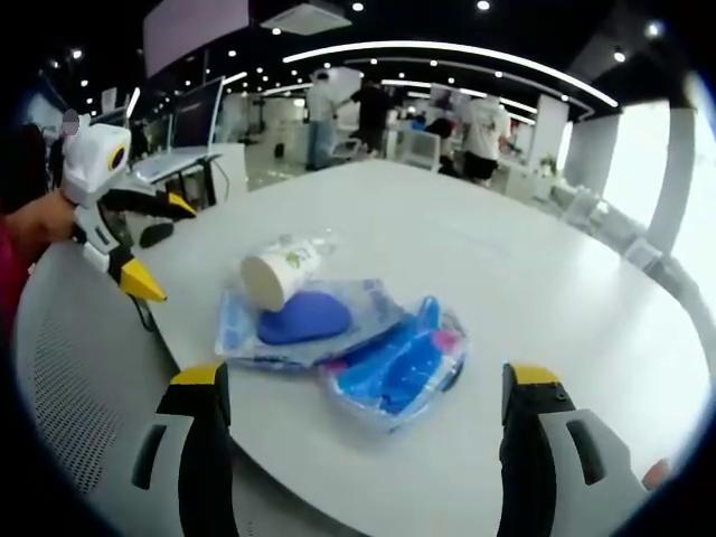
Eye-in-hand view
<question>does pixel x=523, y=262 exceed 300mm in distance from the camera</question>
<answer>Yes</answer>
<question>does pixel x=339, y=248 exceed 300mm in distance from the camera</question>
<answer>Yes</answer>
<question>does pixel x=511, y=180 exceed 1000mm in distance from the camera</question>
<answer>Yes</answer>
